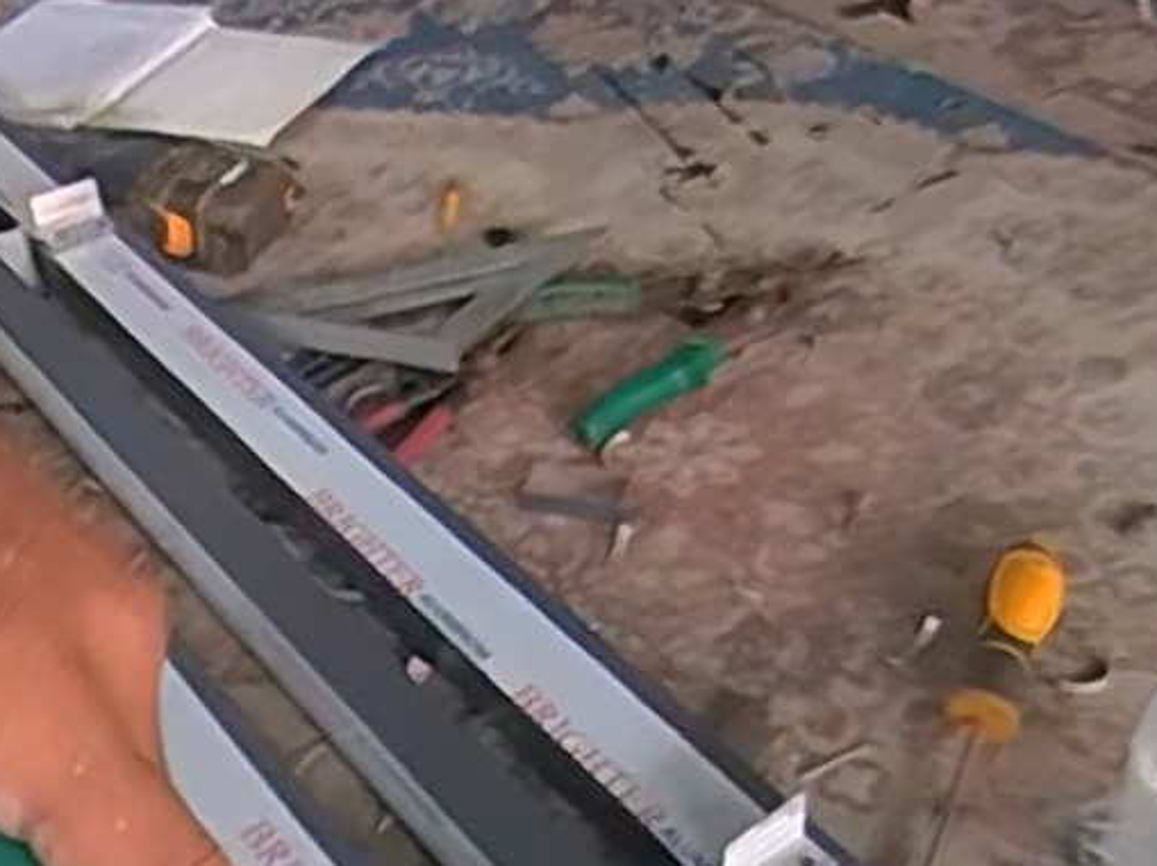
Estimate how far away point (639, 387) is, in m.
0.821
